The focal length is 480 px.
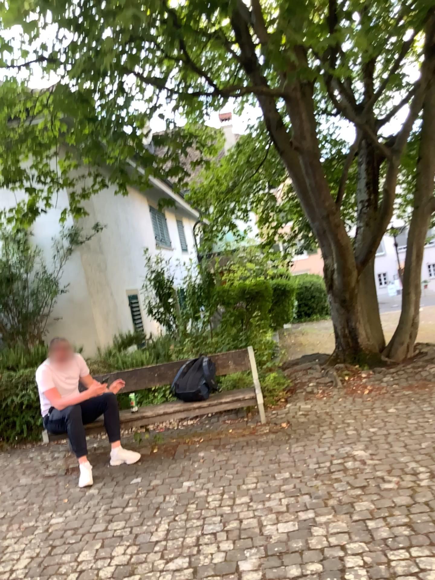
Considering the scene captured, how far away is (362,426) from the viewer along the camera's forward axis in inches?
168

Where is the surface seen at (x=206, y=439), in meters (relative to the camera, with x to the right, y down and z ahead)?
(-0.10, 1.52, 4.70)

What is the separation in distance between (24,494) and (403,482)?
9.67ft

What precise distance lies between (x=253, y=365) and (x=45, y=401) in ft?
6.31

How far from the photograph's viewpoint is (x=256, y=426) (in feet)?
15.9

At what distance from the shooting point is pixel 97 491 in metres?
3.72

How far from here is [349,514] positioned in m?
2.72

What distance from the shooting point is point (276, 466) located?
3652mm

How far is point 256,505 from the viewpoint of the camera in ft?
9.92

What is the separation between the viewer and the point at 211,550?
2561mm

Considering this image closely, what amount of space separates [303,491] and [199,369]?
180cm

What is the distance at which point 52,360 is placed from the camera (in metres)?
4.15

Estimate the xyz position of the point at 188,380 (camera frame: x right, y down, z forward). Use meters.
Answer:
(-0.27, 0.93, 4.61)

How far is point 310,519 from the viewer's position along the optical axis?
8.99 ft

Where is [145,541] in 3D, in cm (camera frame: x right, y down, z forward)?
(-41, 149, 279)
